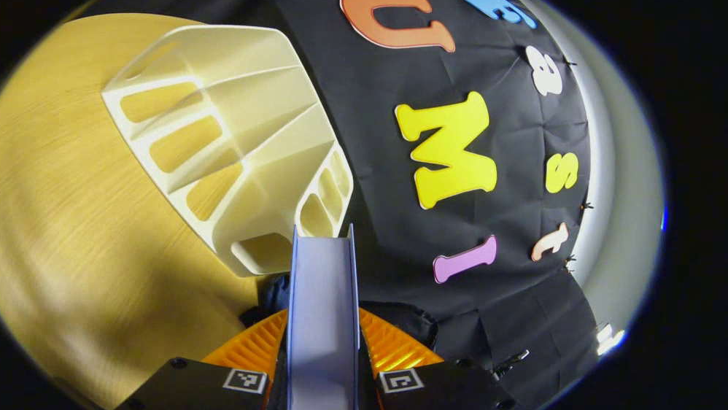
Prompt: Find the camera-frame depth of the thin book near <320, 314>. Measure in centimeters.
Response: I'd say 10.4 cm.

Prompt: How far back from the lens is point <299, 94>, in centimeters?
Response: Roughly 32.3 cm from the viewpoint.

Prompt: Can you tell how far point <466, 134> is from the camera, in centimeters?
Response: Roughly 62.0 cm from the viewpoint.

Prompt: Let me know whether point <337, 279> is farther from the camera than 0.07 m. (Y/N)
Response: Y.

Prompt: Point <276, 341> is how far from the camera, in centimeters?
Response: About 8.4 cm from the camera.

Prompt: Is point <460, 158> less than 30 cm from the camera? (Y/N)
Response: N.

